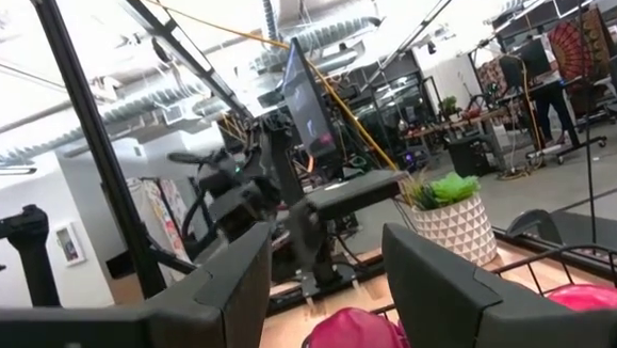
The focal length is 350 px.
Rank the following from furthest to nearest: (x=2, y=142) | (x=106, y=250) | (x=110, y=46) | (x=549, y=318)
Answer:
1. (x=106, y=250)
2. (x=2, y=142)
3. (x=110, y=46)
4. (x=549, y=318)

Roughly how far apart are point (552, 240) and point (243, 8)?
3.963m

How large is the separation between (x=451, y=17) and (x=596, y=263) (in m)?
5.787

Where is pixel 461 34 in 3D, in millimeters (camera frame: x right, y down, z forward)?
(2359, -2140, 5357)

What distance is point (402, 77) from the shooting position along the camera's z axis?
5.567 meters

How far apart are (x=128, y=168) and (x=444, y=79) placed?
5.082m

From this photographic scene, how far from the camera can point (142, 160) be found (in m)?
5.366

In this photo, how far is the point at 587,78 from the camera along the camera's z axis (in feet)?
13.543

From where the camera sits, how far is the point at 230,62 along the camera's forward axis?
14.917ft

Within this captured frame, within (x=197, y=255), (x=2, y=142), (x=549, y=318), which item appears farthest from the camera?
(x=197, y=255)

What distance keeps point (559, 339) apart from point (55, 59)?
921 millimetres

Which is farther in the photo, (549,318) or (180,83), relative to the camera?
(180,83)

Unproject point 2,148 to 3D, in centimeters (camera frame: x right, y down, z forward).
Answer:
(-388.2, -31.8, 422.7)

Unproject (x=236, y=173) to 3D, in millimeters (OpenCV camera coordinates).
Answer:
(-105, -1, 495)

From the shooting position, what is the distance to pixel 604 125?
4.527 meters

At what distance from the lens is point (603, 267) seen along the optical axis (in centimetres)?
48.3

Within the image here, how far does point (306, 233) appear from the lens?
43.7 centimetres

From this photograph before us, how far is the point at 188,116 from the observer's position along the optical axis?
210.60 inches

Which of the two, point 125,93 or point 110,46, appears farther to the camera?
point 125,93

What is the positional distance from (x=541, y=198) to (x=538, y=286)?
327.4cm

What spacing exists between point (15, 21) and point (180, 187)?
326.0 centimetres

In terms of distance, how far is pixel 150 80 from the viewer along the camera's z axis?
4386mm

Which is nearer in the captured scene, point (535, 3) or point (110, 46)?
point (110, 46)
